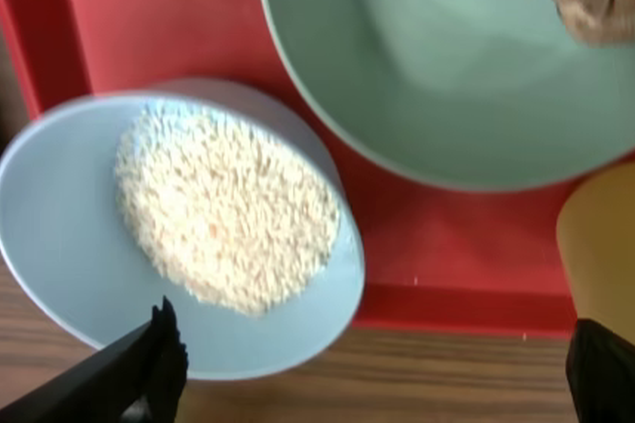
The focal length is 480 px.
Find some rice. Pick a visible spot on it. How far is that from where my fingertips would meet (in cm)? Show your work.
Where the fingertips would meet: pixel (372, 345), depth: about 9.5 cm
Rice: pixel (230, 209), depth: about 18.2 cm
Forward = object depth - fingertip depth = 18.2 - 9.5 = 8.7 cm
Right of the fingertips: about -5.5 cm
Down from the fingertips: about -2.1 cm
Straight-line distance = sqrt(forward^2 + right^2 + down^2) = sqrt(8.7^2 + (-5.5)^2 + (-2.1)^2) = 10.5 cm
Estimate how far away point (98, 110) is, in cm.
13.3
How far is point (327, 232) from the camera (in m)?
0.182
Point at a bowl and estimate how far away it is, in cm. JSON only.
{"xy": [443, 71], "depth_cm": 16.7}
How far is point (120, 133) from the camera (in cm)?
16.8
